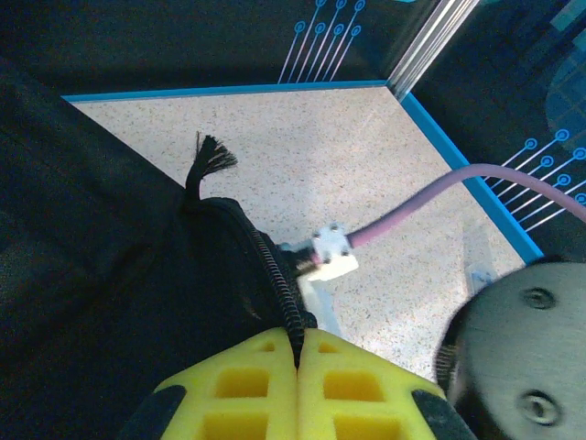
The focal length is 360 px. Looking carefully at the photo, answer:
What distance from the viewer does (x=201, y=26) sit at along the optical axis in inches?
16.81

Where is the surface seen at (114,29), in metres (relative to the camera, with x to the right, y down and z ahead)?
(-0.192, -0.204, 0.380)

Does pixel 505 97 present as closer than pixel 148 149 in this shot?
No

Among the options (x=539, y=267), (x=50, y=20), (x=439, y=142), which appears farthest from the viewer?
(x=439, y=142)

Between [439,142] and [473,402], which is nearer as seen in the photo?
[473,402]

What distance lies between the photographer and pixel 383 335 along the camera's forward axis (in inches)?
15.00

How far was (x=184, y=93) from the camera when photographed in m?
0.471

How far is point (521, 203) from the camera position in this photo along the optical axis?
598 millimetres

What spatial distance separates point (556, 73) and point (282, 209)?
17.93 inches

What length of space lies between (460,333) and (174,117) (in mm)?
427

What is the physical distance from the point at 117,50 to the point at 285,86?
0.250 m

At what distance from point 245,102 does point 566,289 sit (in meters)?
0.474

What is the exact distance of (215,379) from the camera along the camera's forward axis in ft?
0.220

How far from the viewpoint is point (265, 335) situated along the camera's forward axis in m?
0.086

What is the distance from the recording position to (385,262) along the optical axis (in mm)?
438

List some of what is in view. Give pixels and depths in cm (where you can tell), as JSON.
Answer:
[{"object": "student bag", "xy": [102, 258]}, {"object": "tabletop", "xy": [366, 156], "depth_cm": 53.7}]

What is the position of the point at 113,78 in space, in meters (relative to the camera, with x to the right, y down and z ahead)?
(-0.217, -0.171, 0.428)

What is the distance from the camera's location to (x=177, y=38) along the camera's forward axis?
0.425 metres
